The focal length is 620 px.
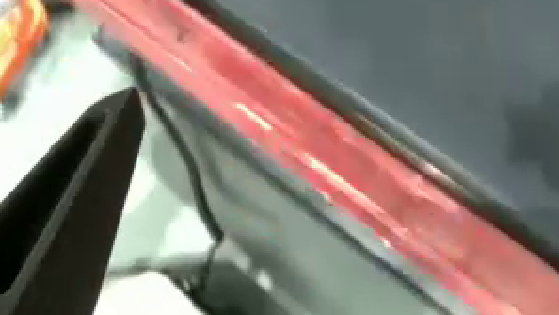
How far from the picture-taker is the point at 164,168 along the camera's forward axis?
4.426ft

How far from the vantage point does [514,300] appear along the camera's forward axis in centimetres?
23.7

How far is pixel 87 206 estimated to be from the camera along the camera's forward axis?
4.11 inches

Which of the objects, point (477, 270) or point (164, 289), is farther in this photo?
point (164, 289)

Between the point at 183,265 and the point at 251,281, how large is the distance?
15.6 centimetres

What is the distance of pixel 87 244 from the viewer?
103 millimetres

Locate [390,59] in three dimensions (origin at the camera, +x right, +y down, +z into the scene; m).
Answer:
(0.050, -0.043, 0.268)

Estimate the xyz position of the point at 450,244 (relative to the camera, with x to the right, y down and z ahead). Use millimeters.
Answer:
(71, 35, 248)

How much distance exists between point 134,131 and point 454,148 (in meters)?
0.168

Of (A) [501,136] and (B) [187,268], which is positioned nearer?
(A) [501,136]

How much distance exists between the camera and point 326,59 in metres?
0.272

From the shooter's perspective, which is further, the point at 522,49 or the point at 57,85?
the point at 57,85

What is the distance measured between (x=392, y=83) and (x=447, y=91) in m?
0.024

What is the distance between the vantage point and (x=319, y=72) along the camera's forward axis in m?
0.272

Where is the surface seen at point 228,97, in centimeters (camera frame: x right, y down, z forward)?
(-2.2, -2.8, 28.6)

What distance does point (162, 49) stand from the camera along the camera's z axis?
0.968 ft

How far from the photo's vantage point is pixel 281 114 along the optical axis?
27.6cm

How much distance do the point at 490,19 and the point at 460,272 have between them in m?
0.111

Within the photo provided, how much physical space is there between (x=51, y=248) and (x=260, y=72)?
19.3 centimetres

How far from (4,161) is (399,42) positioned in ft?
4.235

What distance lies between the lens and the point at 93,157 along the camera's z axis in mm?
107
